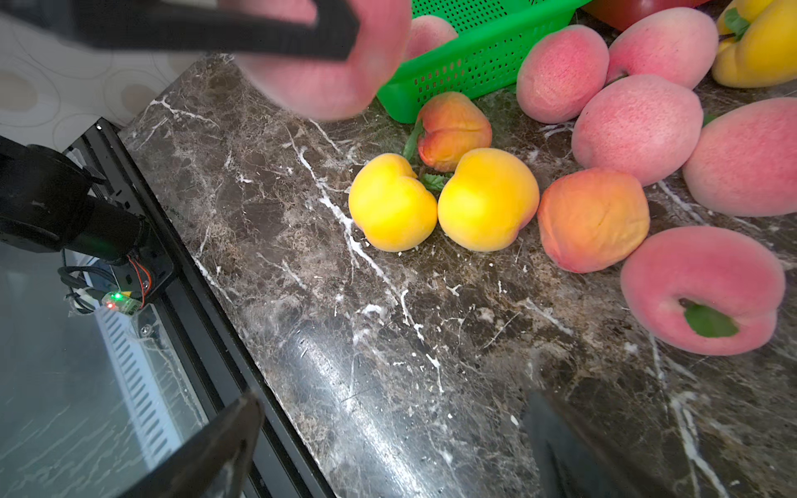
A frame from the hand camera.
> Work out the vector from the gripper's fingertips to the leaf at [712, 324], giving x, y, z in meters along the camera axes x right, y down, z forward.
(0.176, -0.010, 0.061)
